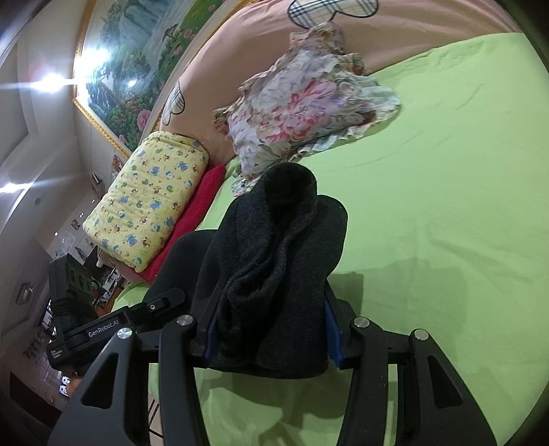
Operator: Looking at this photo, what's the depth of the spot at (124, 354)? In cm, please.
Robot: 5.3 cm or so.
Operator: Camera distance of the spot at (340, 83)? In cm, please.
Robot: Depth: 32.2 cm.
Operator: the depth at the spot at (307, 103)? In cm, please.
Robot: 36.5 cm or so.
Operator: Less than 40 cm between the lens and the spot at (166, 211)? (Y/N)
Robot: N
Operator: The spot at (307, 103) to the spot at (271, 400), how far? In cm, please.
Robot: They're about 46.6 cm apart.
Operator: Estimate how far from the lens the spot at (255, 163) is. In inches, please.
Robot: 20.0 in, roughly.
